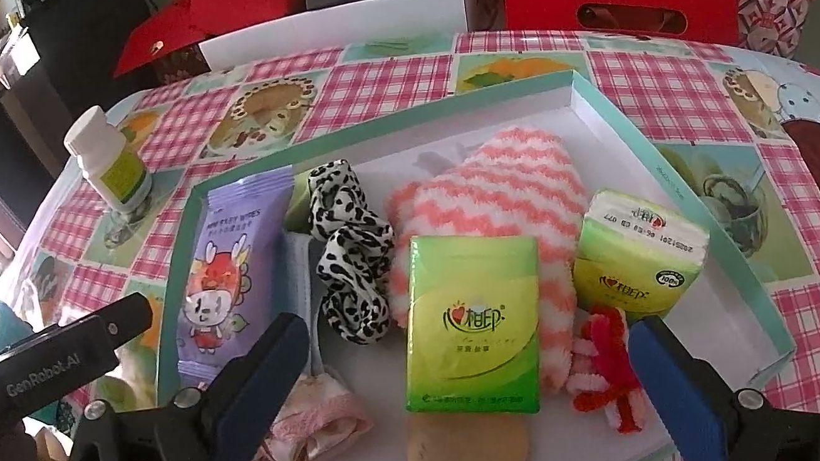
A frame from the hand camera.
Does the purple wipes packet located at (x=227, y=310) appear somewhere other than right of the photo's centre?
yes
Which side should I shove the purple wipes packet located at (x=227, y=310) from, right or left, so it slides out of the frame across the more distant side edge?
left
